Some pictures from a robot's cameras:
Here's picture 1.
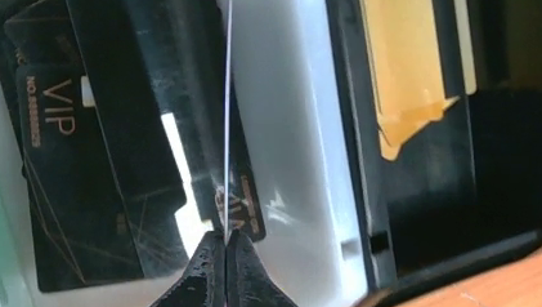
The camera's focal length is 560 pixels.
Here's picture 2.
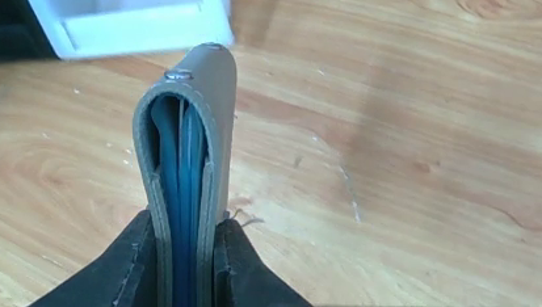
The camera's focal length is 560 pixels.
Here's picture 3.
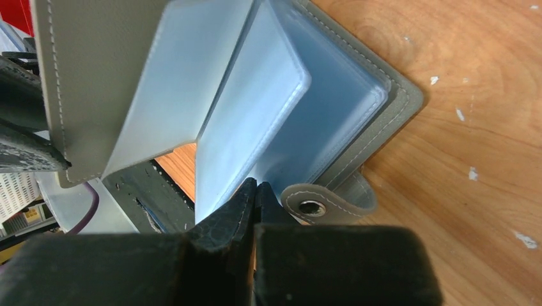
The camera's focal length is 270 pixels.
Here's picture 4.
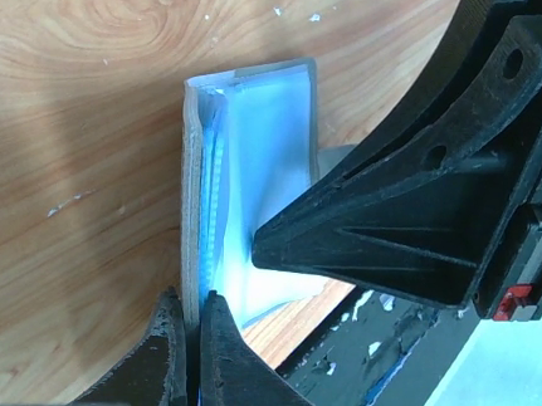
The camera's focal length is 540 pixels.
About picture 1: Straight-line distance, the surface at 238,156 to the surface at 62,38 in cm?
8.0
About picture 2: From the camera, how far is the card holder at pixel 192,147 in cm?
11.5
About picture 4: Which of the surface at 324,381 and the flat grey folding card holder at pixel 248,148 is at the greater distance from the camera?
surface at 324,381
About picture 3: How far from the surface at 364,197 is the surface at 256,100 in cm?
6.2
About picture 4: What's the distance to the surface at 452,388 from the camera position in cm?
41.4
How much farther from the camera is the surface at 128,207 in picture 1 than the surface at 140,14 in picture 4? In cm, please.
3.2
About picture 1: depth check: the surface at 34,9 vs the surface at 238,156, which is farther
surface at 238,156
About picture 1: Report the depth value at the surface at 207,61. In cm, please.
21.2
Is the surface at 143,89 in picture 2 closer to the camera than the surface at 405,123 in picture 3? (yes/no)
no
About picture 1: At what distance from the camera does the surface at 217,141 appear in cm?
21.7
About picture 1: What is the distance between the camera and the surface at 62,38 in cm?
19.4
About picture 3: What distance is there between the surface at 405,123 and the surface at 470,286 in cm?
6.9
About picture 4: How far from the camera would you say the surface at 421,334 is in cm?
36.3
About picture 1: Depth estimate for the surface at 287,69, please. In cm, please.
17.4
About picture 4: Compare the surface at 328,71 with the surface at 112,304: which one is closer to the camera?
surface at 112,304
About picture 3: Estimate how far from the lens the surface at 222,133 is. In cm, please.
14.4
